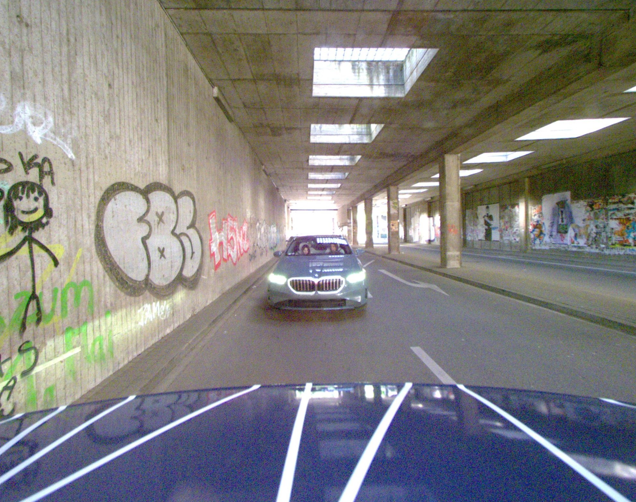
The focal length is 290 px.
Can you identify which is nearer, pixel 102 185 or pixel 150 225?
pixel 102 185

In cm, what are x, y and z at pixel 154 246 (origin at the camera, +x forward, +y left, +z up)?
(406, 230, 6)

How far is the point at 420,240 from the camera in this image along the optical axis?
35383mm

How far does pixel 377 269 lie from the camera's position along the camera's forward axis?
1249 centimetres

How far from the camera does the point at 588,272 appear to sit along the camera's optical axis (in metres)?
11.0

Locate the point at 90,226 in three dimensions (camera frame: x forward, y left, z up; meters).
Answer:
(2.83, 2.26, 0.24)

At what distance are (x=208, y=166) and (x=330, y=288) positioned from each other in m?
3.85

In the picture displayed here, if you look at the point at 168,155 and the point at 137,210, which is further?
the point at 168,155

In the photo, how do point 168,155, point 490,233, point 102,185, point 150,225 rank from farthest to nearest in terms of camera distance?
point 490,233, point 168,155, point 150,225, point 102,185

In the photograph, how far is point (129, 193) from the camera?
136 inches

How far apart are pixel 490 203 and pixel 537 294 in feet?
56.8

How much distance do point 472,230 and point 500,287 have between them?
18532 millimetres

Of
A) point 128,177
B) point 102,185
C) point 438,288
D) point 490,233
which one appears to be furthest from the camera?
point 490,233

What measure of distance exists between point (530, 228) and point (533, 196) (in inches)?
75.8

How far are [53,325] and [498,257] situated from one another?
64.9ft

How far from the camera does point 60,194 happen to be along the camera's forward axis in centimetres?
249

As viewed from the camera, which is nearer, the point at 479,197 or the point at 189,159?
the point at 189,159

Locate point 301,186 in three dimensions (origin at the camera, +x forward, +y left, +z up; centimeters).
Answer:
(2077, 127, 463)

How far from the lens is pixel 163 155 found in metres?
4.27

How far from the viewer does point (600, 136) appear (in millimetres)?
10813

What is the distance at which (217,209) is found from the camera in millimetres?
6937

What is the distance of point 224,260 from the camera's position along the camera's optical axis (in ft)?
24.4

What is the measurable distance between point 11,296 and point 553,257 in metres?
19.8
